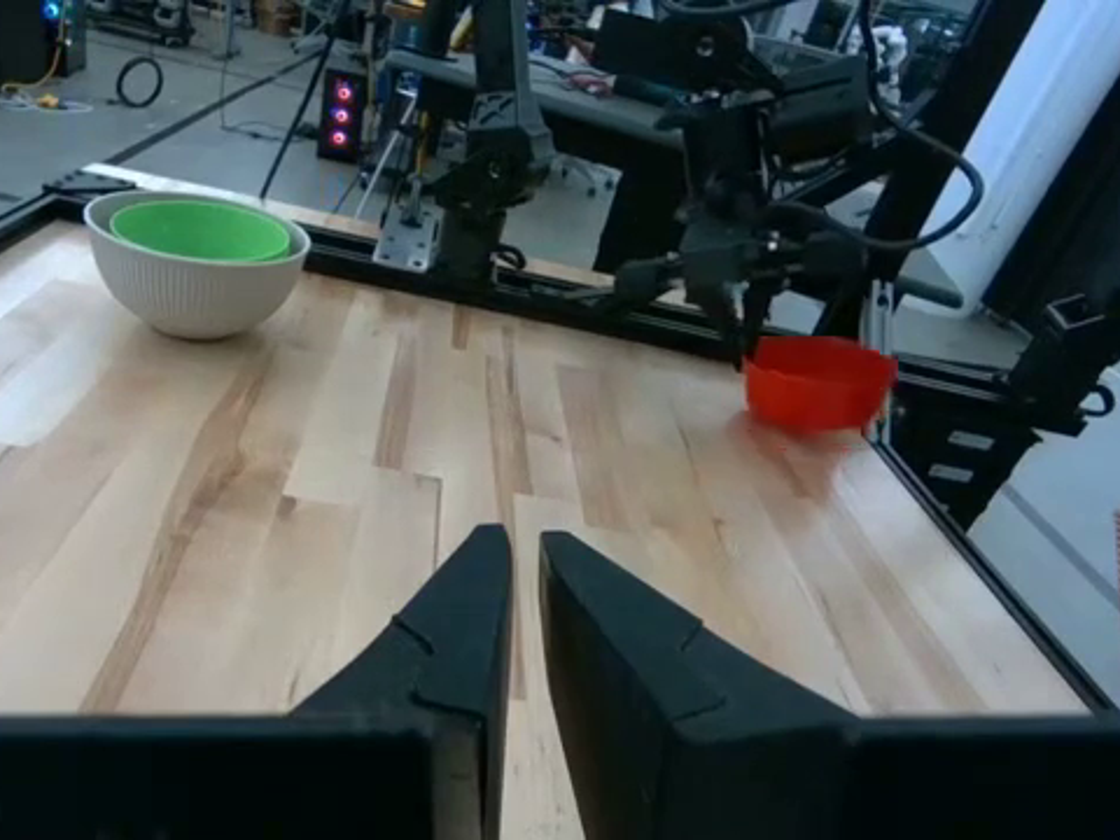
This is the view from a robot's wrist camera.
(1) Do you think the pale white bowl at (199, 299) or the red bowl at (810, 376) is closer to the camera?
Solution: the pale white bowl
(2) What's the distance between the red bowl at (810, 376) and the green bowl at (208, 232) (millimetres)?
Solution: 504 millimetres
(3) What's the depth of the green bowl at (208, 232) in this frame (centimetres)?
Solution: 58 centimetres
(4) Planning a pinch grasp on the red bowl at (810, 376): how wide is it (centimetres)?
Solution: 11 centimetres
